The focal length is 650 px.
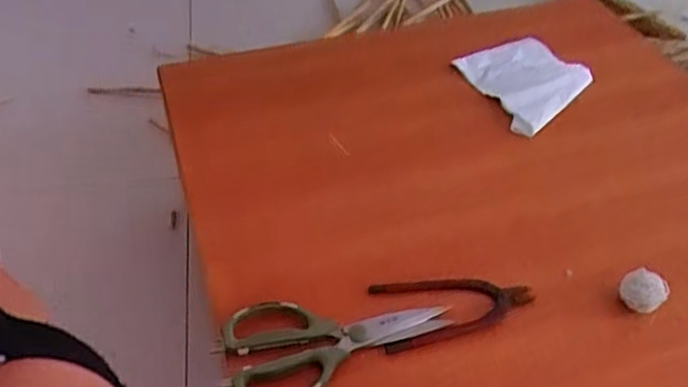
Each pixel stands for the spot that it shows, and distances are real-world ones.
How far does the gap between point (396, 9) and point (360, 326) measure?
96.8 centimetres

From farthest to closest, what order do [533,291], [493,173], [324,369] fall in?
[493,173] → [533,291] → [324,369]

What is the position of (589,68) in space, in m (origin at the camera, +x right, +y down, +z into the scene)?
(0.325, -0.166, 0.870)

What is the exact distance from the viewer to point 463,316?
1.946 ft

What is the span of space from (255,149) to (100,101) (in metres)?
0.432

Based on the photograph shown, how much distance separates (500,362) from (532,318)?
2.39 inches

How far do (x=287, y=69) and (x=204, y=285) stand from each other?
306 mm

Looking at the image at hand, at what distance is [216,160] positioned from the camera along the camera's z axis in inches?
32.79

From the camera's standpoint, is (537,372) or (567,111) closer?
(537,372)

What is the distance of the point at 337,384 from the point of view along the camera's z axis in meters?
0.538

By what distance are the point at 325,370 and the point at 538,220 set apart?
28.0 cm

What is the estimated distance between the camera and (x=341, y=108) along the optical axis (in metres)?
0.746

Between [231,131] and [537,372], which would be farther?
[231,131]

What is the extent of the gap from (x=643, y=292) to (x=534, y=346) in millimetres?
113

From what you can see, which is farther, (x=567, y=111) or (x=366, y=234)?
(x=567, y=111)

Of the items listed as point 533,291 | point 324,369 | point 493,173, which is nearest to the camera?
point 324,369

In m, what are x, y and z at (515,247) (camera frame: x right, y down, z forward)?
(0.169, 0.053, 0.647)

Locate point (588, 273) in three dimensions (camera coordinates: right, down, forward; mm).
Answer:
(235, 77, 636)

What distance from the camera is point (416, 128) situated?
779mm

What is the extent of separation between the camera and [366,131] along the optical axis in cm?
78.8

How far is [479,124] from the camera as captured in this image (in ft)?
2.593

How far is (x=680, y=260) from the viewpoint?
0.663m

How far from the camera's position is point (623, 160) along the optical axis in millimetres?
746
